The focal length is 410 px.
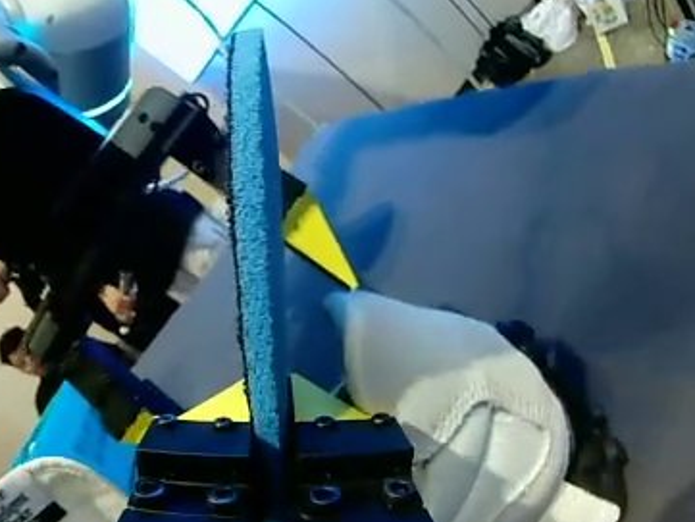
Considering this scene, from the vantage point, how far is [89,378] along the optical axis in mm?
140

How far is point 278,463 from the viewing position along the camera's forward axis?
7.5 cm

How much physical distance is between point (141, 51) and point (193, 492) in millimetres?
1998

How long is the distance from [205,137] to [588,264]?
193mm

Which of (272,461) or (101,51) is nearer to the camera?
(272,461)

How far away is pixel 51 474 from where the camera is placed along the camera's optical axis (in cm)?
10.6

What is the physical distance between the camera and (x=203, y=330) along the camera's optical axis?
0.636m

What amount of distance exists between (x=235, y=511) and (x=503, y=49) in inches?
90.72

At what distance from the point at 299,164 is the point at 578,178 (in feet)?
2.300

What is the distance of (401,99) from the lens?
2.111m

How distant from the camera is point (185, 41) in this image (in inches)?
57.41

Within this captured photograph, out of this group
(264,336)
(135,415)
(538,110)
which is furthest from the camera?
(538,110)

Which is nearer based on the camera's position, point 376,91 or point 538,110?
point 538,110

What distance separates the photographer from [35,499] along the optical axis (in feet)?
0.329

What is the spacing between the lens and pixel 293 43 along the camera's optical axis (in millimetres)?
1852

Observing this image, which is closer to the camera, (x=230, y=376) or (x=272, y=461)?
(x=272, y=461)

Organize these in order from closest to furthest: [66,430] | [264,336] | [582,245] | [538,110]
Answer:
[264,336], [582,245], [538,110], [66,430]

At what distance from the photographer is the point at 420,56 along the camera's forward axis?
2021mm

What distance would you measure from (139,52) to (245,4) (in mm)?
618

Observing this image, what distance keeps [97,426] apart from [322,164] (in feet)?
1.886

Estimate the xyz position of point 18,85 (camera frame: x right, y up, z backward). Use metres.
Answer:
(-0.102, 0.054, -0.088)

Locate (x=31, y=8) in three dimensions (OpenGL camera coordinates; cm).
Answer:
(-22.2, 18.2, -18.5)

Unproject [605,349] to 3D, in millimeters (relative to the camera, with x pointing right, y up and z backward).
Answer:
(116, -41, -152)
